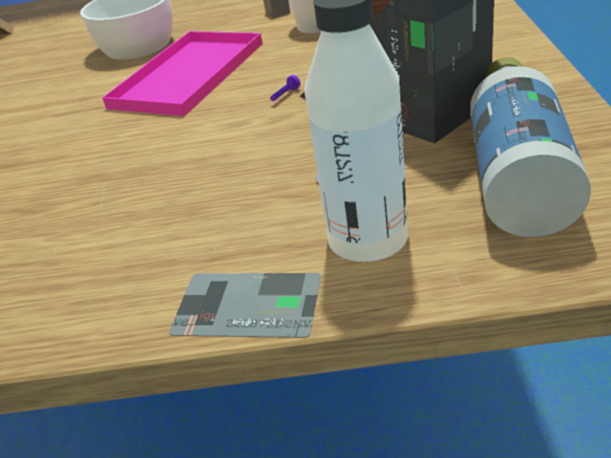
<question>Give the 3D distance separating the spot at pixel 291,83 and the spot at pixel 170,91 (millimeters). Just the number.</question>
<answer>132</answer>
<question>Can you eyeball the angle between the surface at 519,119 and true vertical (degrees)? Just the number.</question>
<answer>79</answer>
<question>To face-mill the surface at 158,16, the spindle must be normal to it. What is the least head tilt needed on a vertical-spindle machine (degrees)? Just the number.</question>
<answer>87</answer>
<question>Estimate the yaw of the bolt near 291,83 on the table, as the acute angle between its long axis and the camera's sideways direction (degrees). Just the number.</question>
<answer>56</answer>
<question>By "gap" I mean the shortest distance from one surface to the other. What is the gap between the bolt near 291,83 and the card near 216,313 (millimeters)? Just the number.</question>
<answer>231</answer>
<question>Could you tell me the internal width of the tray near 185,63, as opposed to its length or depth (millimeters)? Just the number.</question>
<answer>92</answer>
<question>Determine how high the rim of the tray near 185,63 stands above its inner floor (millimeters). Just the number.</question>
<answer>11</answer>
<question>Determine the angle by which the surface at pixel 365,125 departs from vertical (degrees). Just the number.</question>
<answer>1</answer>
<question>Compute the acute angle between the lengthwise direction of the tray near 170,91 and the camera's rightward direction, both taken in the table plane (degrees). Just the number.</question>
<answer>66</answer>
